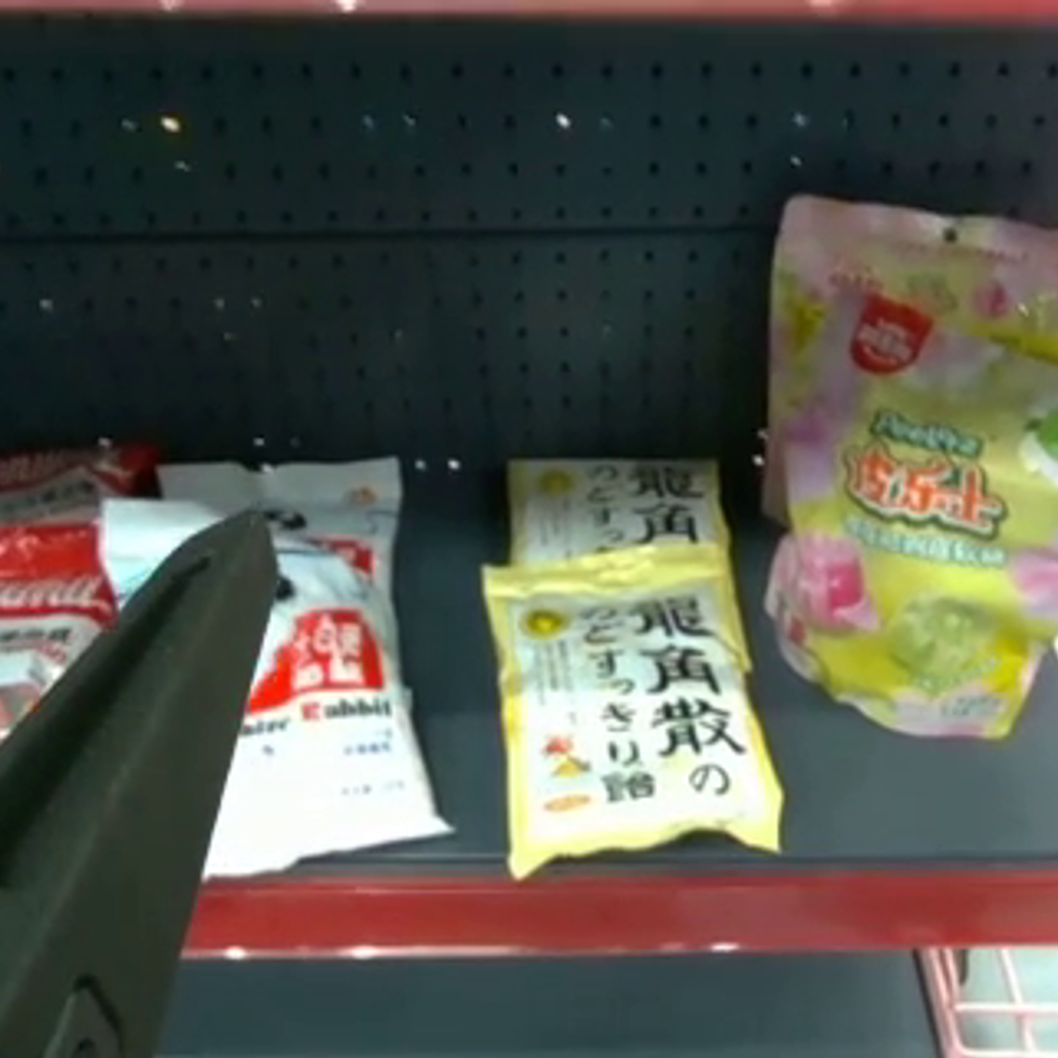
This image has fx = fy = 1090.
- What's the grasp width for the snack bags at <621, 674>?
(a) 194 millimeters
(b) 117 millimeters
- b
